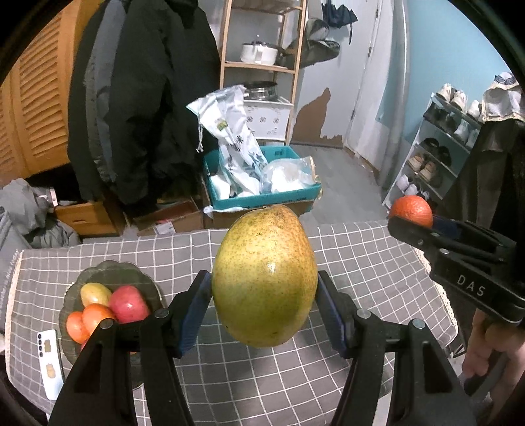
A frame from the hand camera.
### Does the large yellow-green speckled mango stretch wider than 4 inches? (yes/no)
No.

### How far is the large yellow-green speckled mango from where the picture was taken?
3.3 inches.

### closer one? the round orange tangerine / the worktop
The round orange tangerine.

